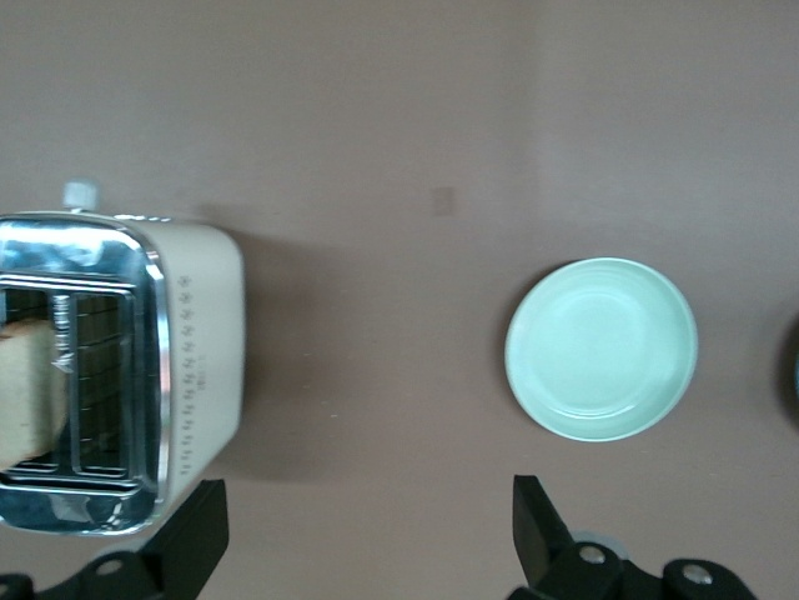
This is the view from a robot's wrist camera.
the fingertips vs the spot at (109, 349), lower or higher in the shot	lower
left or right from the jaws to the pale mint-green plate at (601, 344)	right
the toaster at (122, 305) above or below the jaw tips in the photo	above
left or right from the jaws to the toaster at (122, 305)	left
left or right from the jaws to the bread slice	left
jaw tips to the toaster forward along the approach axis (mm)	187
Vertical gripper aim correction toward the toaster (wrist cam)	up
